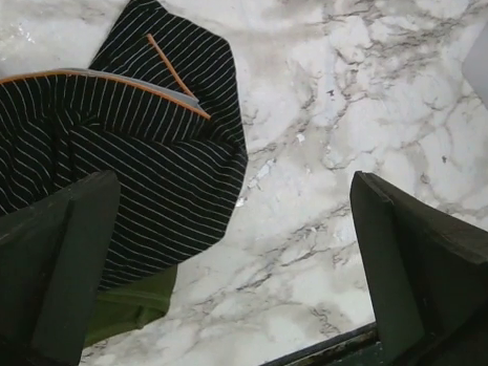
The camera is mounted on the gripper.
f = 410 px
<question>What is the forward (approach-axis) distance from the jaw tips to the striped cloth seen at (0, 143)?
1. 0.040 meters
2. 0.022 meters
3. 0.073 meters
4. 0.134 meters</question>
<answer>1</answer>
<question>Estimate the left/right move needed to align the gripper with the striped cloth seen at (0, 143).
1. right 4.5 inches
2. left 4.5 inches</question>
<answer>2</answer>
